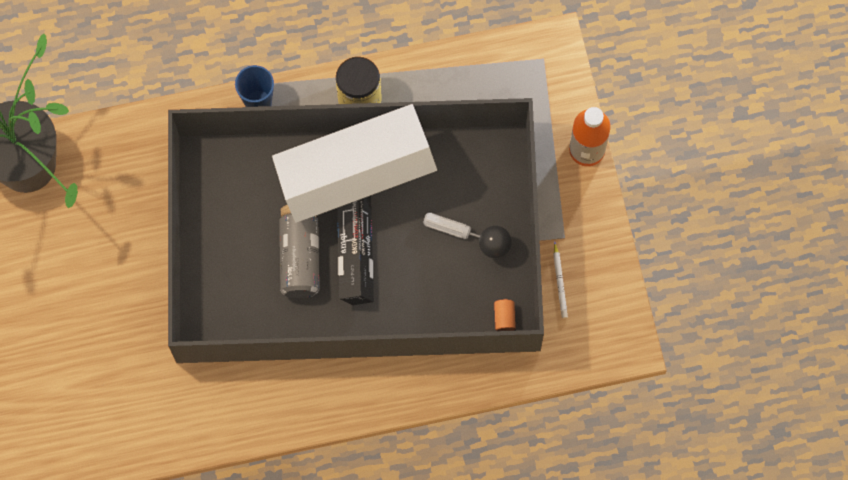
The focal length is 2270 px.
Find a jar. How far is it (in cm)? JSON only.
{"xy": [298, 256], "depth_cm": 372.2}
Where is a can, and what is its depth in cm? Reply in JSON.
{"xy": [358, 81], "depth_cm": 376.3}
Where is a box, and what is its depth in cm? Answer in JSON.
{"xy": [354, 163], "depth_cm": 367.8}
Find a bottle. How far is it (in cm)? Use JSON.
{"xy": [589, 137], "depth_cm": 371.6}
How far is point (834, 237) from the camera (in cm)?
477.5
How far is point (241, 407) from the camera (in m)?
3.723
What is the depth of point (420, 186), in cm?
382.3
